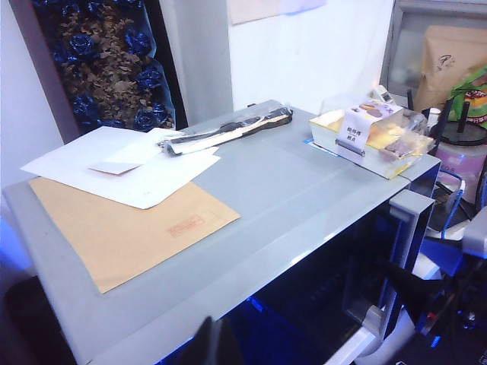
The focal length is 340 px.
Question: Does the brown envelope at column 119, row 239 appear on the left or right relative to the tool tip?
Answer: I'd say left.

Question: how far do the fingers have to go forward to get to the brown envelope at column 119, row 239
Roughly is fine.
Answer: Approximately 8 inches.

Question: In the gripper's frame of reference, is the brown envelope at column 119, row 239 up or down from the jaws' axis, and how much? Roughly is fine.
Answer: It's 5 inches down in the gripper's frame.

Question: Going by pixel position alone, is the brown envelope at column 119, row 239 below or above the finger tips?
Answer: The brown envelope at column 119, row 239 appears above the finger tips in the shot.

